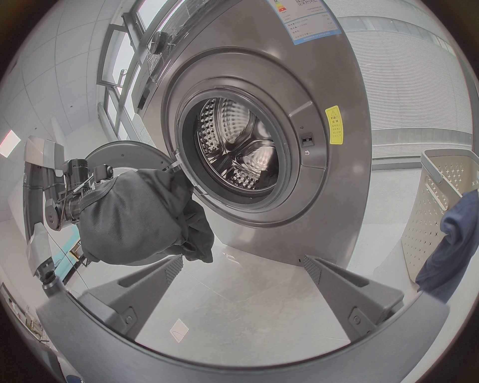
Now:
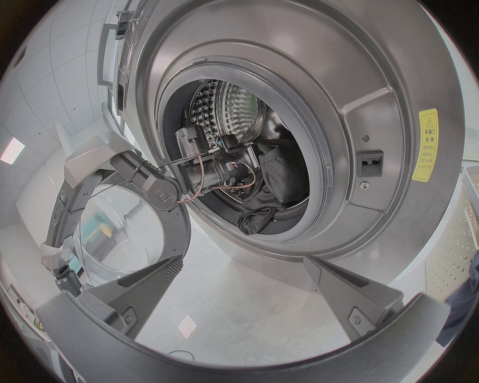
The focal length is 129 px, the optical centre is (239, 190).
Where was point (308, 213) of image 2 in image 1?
[279, 177]
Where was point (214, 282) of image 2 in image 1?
[209, 267]
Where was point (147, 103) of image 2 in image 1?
[168, 105]
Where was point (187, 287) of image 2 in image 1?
[184, 274]
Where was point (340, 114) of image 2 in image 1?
[288, 116]
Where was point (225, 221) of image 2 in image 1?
[222, 199]
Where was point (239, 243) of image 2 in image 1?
[233, 219]
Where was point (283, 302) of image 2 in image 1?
[272, 277]
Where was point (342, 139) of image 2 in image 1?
[290, 129]
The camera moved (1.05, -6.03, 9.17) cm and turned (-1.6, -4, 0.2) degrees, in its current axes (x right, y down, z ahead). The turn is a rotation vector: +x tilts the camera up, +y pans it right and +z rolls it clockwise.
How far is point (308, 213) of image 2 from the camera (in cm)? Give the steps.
In image 1: (279, 177)
Lens distortion: too large to triangulate
Depth ≈ 14.4 cm
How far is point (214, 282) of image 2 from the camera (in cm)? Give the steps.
In image 1: (209, 267)
Lens distortion: too large to triangulate
Depth ≈ 52.8 cm
